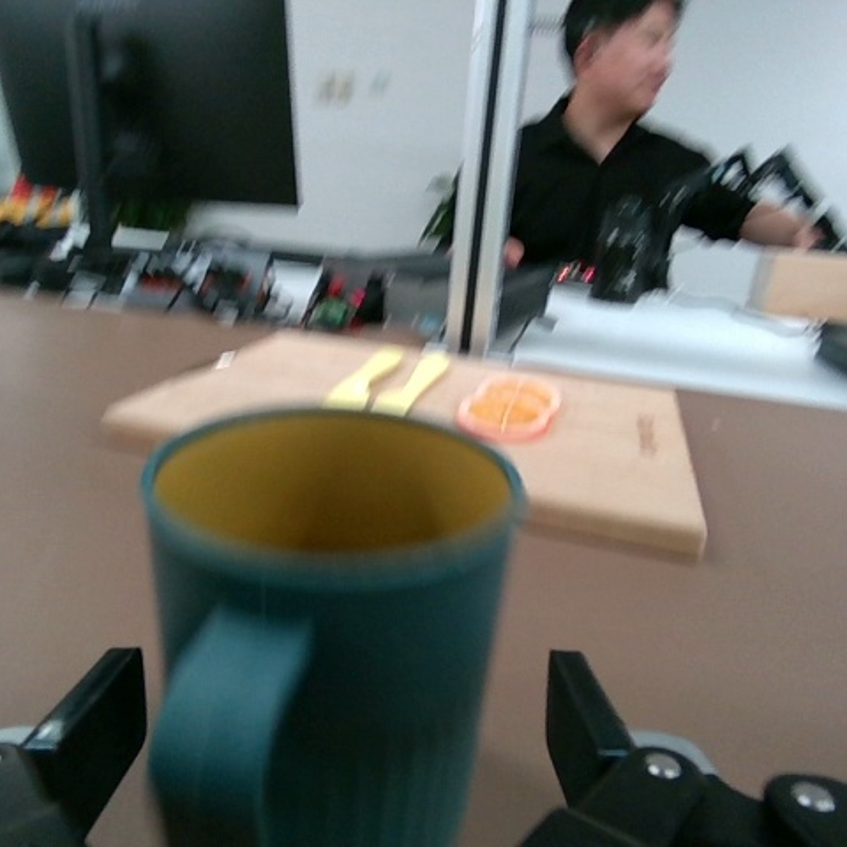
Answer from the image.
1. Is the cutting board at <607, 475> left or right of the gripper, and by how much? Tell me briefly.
Probably 126 mm right.
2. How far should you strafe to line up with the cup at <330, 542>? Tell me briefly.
Approximately 5 mm left.
